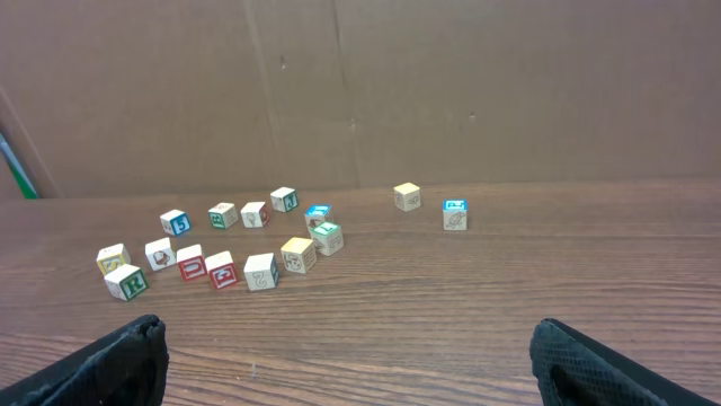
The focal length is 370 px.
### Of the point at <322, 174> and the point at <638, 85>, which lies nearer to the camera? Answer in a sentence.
I'd say the point at <638, 85>.

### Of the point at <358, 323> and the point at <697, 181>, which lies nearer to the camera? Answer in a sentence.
I'd say the point at <358, 323>.

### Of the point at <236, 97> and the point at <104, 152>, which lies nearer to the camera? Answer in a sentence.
I'd say the point at <236, 97>.

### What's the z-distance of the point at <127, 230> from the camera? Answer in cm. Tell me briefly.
About 62.2 cm from the camera.

